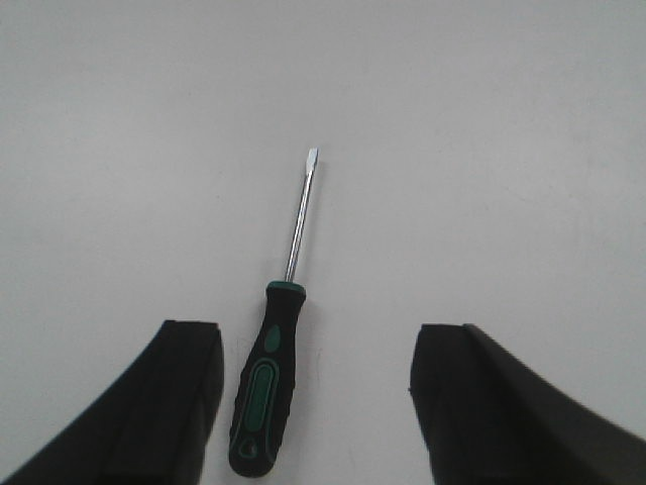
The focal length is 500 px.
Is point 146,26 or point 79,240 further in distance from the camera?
point 146,26

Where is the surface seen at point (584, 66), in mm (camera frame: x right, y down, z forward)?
(189, -115, 367)

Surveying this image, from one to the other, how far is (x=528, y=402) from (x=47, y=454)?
0.071 metres

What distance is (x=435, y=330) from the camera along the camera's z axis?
0.110 metres

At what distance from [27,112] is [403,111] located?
0.288m

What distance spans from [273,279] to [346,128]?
0.123 metres

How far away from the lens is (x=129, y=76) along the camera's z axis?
1.298ft

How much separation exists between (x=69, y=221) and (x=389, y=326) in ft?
0.759

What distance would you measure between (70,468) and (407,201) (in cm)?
28.8

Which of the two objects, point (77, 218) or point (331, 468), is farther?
point (77, 218)

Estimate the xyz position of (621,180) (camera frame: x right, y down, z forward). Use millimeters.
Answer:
(195, -29, 332)

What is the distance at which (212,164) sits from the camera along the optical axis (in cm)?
36.0

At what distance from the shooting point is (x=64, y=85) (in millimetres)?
397

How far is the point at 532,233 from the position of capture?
0.323 meters

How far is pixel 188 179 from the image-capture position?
0.357m

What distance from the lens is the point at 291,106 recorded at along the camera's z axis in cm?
37.4

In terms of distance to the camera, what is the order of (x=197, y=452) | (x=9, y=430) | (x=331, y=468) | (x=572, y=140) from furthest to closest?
(x=572, y=140)
(x=9, y=430)
(x=331, y=468)
(x=197, y=452)

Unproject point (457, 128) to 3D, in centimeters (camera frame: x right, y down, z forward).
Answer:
(9.5, -6.8, 35.6)

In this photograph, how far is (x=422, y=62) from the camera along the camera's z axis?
1.244 ft

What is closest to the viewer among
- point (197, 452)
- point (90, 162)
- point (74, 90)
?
point (197, 452)

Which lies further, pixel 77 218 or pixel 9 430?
pixel 77 218

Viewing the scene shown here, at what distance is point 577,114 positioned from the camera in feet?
1.156

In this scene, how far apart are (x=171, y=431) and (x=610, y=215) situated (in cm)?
32.3
